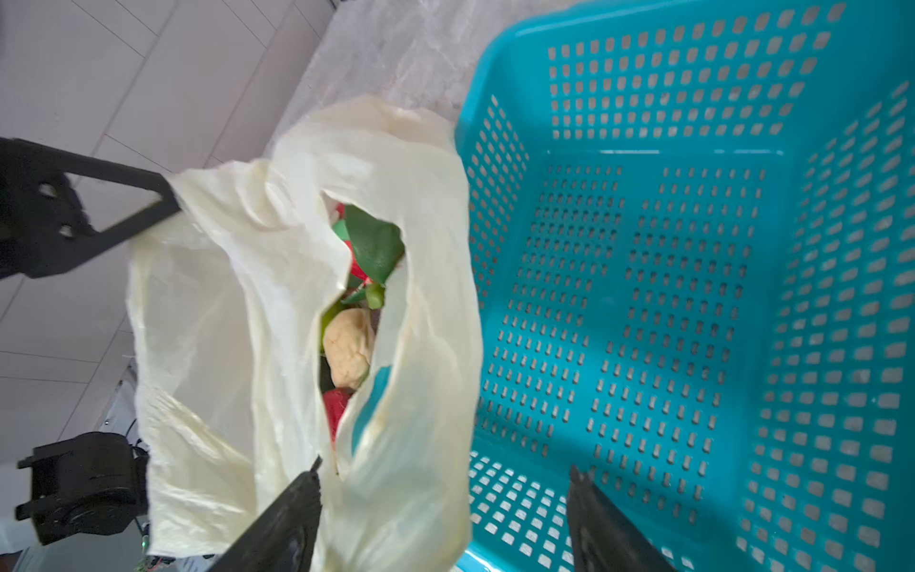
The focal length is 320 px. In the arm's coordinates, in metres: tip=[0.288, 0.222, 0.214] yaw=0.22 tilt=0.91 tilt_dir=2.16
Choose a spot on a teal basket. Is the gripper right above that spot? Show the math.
Teal basket: pixel (694, 297)
Going straight down, the gripper lands at: (550, 447)
Offset right in the picture ≈ 0.117 m
Offset up in the picture ≈ 0.101 m
Picture right, in the arm's axes = (cos(yaw), sin(yaw)) = (cos(0.22), sin(0.22)) = (0.976, 0.218)
Picture up, in the arm's axes = (-sin(yaw), cos(yaw)) = (-0.218, 0.976)
Move = offset right × picture right + offset up × picture up = 0.117 × (0.976, 0.218) + 0.101 × (-0.218, 0.976) = (0.092, 0.124) m
Goal = tip + move = (0.288, 0.222) + (0.092, 0.124) = (0.380, 0.346) m
Length of the move = √(0.092² + 0.124²) = 0.154 m
Lined up (within 0.02 m)? 0.154 ≥ 0.02, so no
